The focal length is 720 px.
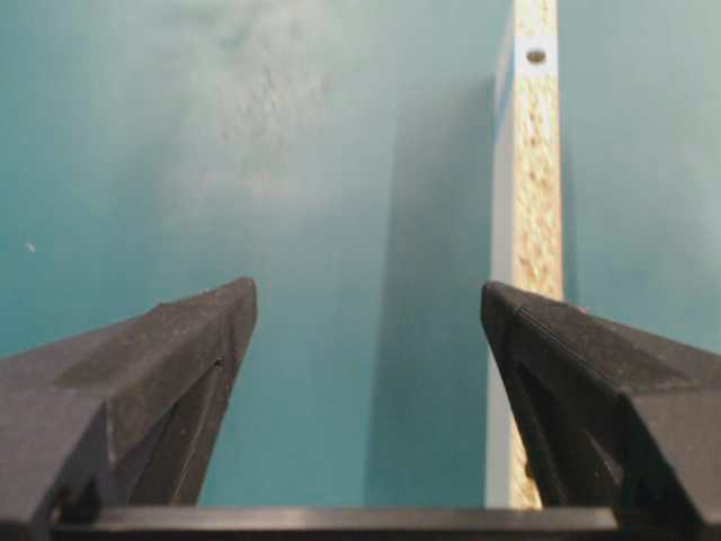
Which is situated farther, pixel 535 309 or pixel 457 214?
pixel 457 214

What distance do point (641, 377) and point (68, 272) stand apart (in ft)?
0.773

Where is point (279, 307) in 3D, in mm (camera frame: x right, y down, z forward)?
(-25, 16, 272)

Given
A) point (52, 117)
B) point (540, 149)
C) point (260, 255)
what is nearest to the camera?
point (540, 149)

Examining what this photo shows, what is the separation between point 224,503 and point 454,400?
88 mm

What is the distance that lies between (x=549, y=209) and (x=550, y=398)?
0.107 meters

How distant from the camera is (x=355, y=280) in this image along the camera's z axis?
0.276 m

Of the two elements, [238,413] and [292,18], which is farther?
[292,18]

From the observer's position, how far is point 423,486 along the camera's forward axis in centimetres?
24.6

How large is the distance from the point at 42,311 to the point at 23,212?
0.147 ft

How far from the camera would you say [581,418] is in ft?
0.347

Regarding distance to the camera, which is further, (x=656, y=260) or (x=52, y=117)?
(x=52, y=117)

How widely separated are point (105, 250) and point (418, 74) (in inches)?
5.94

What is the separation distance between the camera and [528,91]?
247 mm

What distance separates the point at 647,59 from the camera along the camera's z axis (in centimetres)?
31.2

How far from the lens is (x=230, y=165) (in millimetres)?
296

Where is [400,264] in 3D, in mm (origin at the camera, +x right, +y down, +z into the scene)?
(21, -1, 278)

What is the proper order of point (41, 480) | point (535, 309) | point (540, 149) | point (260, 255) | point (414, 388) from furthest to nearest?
point (260, 255), point (414, 388), point (540, 149), point (535, 309), point (41, 480)

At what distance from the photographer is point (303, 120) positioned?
304 mm

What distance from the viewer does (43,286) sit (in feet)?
0.908

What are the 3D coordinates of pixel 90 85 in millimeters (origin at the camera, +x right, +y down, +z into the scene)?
(-112, -79, 312)

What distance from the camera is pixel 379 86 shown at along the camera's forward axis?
0.310 meters
